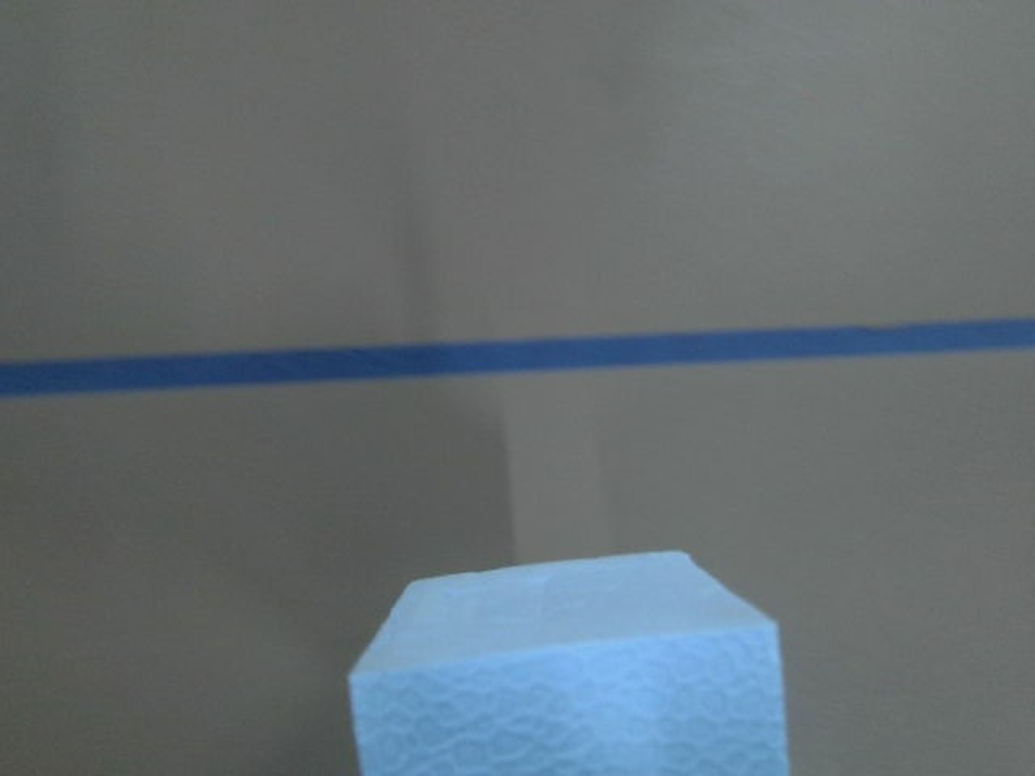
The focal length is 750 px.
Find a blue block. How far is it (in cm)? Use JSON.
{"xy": [623, 663], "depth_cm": 11.5}
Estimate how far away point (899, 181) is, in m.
0.244
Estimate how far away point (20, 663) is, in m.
0.212
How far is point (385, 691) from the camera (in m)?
0.112
